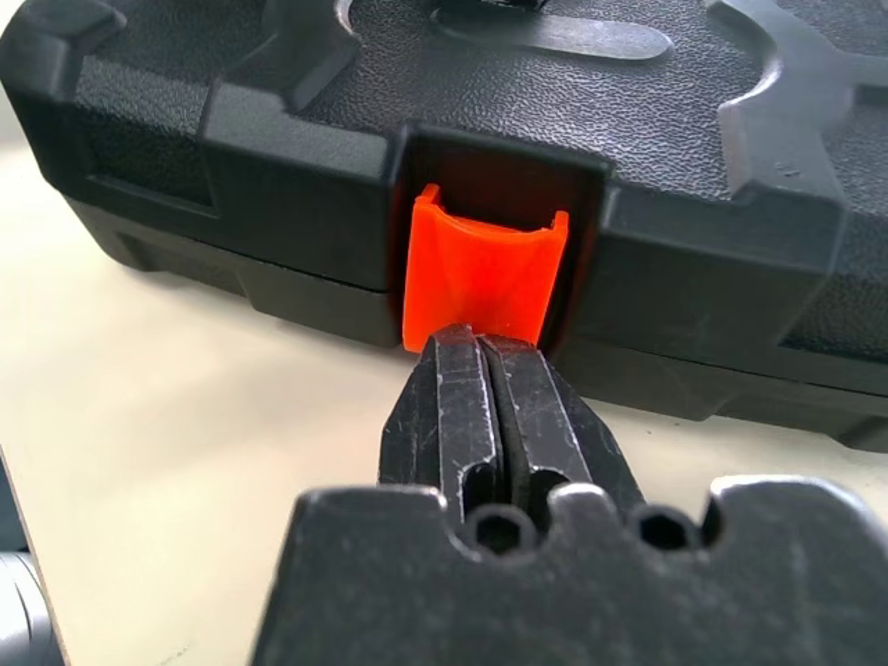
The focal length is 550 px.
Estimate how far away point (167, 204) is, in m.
0.11
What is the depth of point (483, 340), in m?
0.10
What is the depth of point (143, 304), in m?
0.14
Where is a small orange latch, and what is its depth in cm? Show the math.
Position in the image: (486, 276)
Edge pixels: (408, 264), (549, 294)
Size in pixels = √((549 − 408)² + (294 − 264)²) = 144 px
Real size ≈ 2.7 cm
Depth = focal length × real size / size in pixels = 550 × 2.7 / 144 = 10.3 cm
